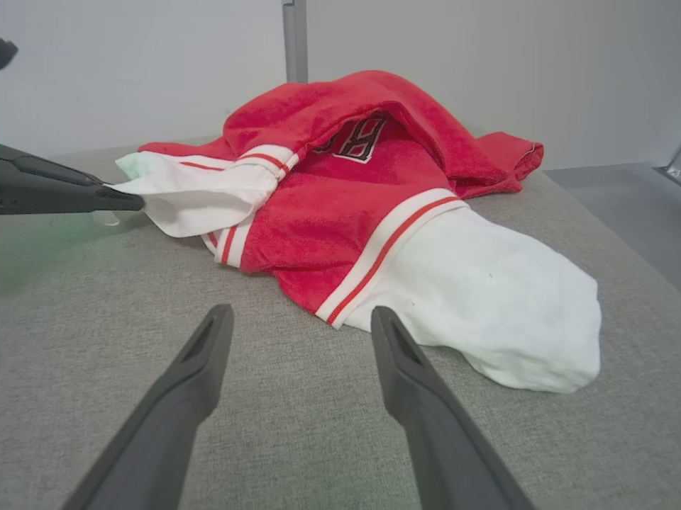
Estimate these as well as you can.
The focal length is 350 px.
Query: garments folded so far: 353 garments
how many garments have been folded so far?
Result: 353 garments so far
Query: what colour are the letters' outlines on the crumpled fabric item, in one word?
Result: white
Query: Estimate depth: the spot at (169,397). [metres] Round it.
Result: Around 0.07 meters.
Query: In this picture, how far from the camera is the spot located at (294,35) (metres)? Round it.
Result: Around 0.55 meters.
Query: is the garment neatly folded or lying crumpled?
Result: it's lying crumpled on the surface.
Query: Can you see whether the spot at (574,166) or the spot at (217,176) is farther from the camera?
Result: The spot at (574,166).
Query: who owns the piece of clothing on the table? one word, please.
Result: unknown
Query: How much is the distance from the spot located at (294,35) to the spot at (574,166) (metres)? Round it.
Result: Around 0.77 meters.
